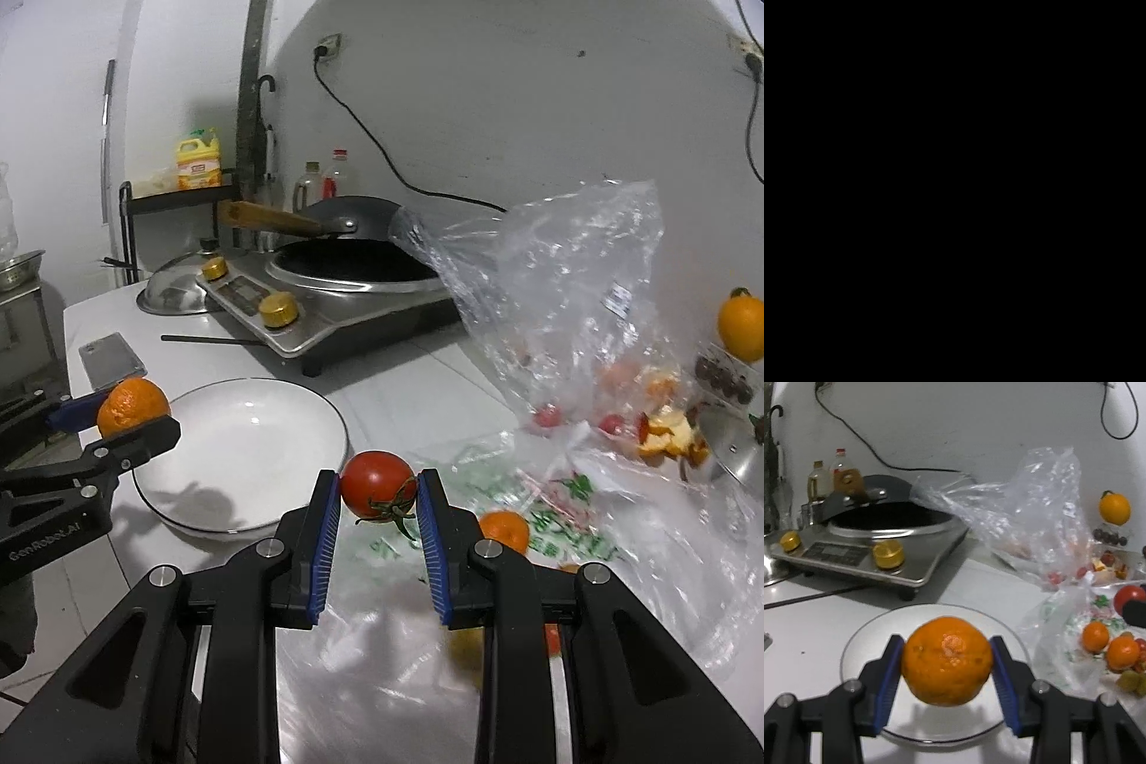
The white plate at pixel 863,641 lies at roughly 22.3 centimeters from the camera.
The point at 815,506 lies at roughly 60.2 centimeters from the camera.
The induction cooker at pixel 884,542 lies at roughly 29.3 centimeters from the camera.
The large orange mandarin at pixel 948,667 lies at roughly 8.9 centimeters from the camera.
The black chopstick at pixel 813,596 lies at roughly 33.2 centimeters from the camera.
